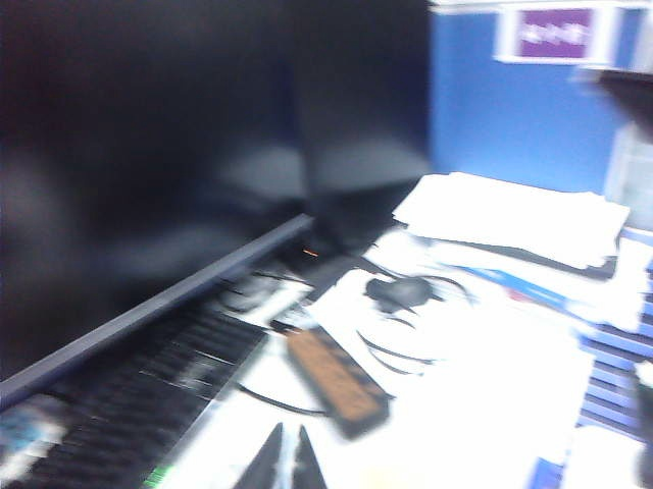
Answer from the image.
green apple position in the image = No green apple in view
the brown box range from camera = 0.606 m
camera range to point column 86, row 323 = 0.516 m
